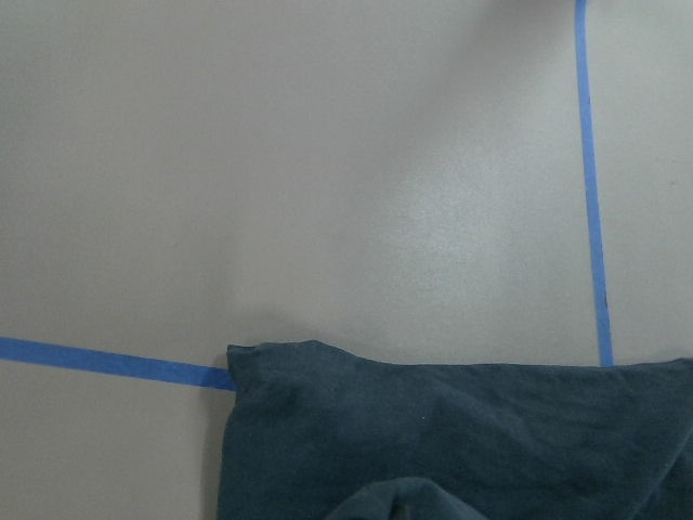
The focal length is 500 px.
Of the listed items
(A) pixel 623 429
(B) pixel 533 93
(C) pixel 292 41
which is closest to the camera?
(A) pixel 623 429

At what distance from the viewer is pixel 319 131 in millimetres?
311

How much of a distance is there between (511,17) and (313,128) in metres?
0.19

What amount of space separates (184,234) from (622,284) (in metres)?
0.28

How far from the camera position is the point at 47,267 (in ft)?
0.82

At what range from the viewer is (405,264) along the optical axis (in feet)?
0.97

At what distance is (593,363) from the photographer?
30.8 cm

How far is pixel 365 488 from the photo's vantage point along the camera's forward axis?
23.8 cm

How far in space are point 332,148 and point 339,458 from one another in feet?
0.58

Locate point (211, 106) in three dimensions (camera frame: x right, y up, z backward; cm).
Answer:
(-8.0, 9.2, -29.8)

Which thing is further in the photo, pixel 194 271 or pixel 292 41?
pixel 292 41

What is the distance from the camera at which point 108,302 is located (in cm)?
25.0

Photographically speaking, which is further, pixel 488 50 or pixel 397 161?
pixel 488 50

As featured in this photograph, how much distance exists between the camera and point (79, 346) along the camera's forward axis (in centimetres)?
24.1

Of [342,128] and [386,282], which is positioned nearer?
[386,282]

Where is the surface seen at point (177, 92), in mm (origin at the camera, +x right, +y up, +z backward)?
(-100, 100, -296)

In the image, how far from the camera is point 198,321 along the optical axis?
0.846 feet

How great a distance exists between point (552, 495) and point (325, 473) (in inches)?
4.94

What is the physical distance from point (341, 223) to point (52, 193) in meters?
0.15

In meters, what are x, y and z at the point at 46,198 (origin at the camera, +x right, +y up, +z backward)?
(-0.155, 0.033, -0.258)

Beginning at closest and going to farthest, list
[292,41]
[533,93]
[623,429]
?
[623,429] → [292,41] → [533,93]

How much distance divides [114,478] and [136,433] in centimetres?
2.1

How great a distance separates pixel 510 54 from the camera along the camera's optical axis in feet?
1.22
